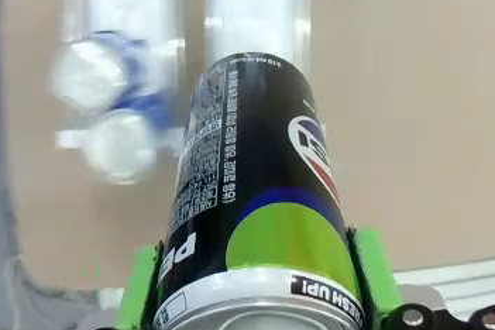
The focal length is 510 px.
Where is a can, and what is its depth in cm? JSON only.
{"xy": [258, 320], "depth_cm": 10.3}
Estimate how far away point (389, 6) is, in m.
0.467
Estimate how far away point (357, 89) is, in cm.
48.1
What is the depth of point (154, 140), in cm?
34.1
